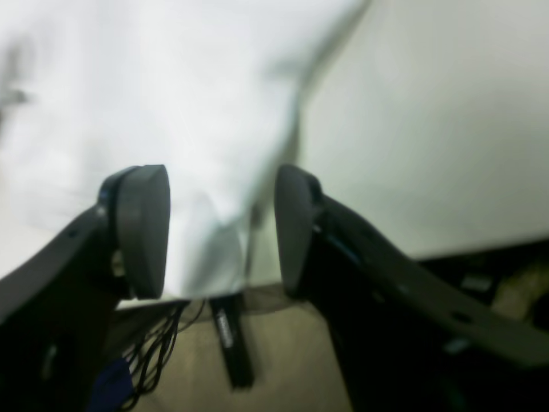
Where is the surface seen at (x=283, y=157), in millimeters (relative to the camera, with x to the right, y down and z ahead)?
(4, -24, 157)

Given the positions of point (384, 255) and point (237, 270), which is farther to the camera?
point (237, 270)

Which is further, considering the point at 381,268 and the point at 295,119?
the point at 295,119

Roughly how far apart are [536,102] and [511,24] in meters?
0.034

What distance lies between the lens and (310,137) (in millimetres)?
159

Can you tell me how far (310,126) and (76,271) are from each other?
12.4 centimetres

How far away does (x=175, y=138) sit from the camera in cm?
16.3

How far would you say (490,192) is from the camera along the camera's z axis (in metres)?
0.148

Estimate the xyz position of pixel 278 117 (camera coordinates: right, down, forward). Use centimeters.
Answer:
(0.1, -4.3, 15.4)

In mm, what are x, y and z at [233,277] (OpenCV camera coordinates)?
(-22, 38, 164)

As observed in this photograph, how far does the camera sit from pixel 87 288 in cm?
7.1

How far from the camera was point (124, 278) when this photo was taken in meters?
0.085

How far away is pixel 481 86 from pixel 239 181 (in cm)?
11.5

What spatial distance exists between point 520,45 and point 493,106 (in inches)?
1.03

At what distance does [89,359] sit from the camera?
0.239 ft

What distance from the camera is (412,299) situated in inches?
2.36

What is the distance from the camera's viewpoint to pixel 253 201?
157mm

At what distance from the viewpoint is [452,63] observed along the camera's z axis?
14.8 cm

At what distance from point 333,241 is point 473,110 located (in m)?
0.114

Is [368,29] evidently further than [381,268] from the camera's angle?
Yes

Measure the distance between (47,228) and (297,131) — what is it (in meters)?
0.160
